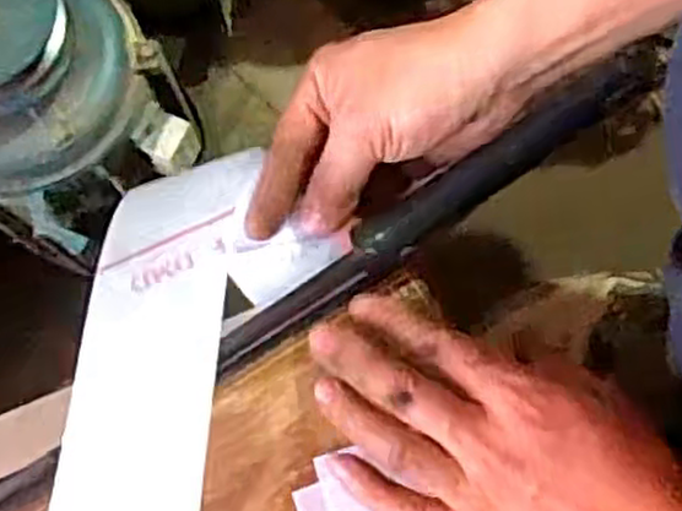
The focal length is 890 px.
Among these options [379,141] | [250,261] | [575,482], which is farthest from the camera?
[250,261]

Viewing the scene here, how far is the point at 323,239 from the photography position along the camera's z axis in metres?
0.405

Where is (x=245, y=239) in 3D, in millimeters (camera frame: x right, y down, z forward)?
(-43, -8, 409)

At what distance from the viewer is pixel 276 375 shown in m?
0.407

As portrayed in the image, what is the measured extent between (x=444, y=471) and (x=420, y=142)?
5.19 inches

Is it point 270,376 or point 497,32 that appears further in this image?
point 270,376

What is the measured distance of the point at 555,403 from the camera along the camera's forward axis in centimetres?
35.0

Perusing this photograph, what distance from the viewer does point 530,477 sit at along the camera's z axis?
1.131ft

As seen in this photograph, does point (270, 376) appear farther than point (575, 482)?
Yes

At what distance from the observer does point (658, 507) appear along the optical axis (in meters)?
0.326

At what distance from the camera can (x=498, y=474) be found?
34.9 centimetres

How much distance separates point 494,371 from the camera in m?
0.359

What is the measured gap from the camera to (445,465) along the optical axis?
35.7 cm

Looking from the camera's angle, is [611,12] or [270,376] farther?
[270,376]

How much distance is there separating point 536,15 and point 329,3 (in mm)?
341

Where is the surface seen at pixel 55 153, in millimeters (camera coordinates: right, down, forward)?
(-137, -49, 424)

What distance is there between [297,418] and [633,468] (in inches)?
5.57

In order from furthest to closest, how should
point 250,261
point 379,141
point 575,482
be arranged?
point 250,261, point 379,141, point 575,482

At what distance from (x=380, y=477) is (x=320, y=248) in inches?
4.00

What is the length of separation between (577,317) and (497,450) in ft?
0.734

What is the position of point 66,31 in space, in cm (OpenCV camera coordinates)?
(-12.8, -10.4, 40.5)

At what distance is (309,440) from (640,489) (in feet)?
0.453

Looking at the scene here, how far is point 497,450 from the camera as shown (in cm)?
35.0
